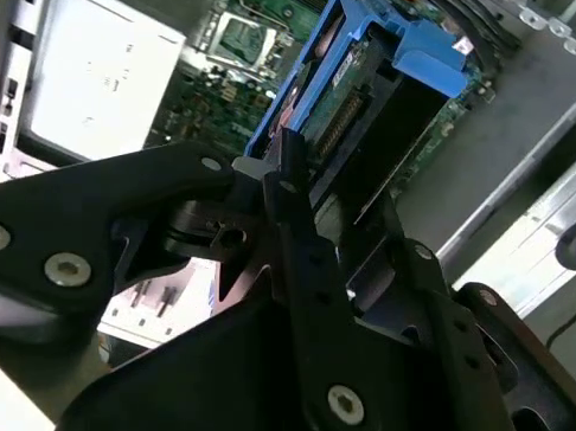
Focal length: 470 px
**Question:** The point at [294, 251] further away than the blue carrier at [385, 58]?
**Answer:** No

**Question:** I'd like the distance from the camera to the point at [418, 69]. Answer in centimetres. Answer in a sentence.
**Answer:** The point at [418, 69] has a depth from the camera of 11.8cm.

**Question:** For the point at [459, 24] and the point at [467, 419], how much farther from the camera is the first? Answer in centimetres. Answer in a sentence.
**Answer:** The point at [459, 24] is more remote from the camera than the point at [467, 419] by 26.5cm.

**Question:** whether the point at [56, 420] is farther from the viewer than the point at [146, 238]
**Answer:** No

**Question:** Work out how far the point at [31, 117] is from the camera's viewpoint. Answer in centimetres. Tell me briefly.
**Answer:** The depth at the point at [31, 117] is 31.6cm.

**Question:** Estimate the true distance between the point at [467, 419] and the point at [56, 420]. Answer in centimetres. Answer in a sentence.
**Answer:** The distance separating the point at [467, 419] and the point at [56, 420] is roughly 5.9cm.

